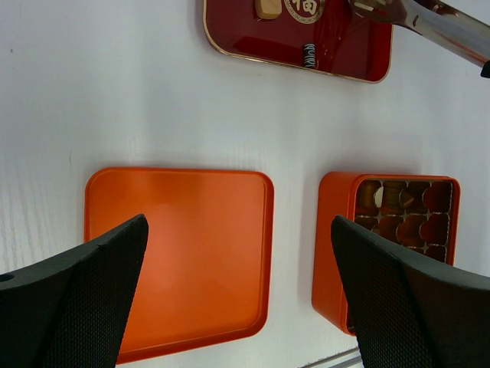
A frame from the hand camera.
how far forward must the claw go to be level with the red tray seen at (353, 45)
Around 28.4 cm.
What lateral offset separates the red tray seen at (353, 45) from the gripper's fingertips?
13.8 cm right.
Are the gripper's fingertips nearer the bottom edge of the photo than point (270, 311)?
No.
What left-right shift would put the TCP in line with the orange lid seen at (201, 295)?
4.3 cm left.
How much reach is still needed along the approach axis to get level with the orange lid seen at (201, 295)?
Around 3.2 cm.
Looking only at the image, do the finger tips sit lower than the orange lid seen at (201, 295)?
No.
